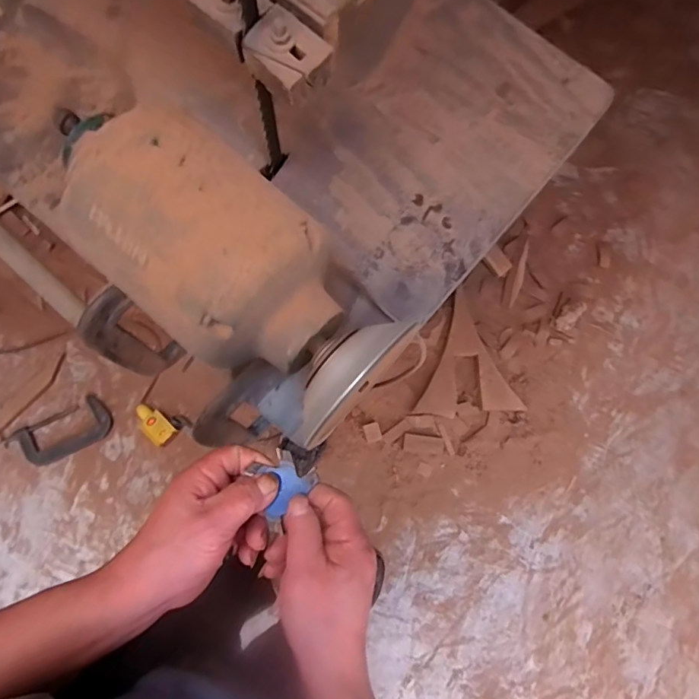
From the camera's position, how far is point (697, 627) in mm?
1244

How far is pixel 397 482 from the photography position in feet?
4.281

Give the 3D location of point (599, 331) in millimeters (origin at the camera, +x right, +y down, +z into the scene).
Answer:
(715, -51, 1426)

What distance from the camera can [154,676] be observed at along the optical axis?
348 mm

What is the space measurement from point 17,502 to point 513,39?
56.29 inches

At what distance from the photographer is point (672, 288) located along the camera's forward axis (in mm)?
1468

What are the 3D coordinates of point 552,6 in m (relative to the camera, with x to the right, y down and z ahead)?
(0.656, -1.107, 1.643)

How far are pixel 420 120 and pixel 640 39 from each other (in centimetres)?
156.1

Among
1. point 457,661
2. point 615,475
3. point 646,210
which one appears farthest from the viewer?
point 646,210

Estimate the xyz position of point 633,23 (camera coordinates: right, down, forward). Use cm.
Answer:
(93.4, -107.1, 167.0)

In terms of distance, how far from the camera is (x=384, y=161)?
0.580 metres

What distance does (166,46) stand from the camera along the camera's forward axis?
1.982ft

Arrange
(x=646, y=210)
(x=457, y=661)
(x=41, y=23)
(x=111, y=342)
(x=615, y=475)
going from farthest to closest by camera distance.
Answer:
(x=646, y=210), (x=615, y=475), (x=457, y=661), (x=41, y=23), (x=111, y=342)

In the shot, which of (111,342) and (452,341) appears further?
(452,341)

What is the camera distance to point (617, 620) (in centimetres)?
124.3

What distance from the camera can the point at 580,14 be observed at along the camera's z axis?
5.441 ft

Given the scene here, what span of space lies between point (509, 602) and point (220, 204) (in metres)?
1.272

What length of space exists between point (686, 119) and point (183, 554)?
191.9 cm

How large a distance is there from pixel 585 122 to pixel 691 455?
43.69 inches

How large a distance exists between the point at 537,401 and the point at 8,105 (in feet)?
4.183

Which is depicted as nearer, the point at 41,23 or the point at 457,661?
the point at 41,23

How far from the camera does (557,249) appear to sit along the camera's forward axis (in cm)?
144.5

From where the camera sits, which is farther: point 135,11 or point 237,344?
point 135,11
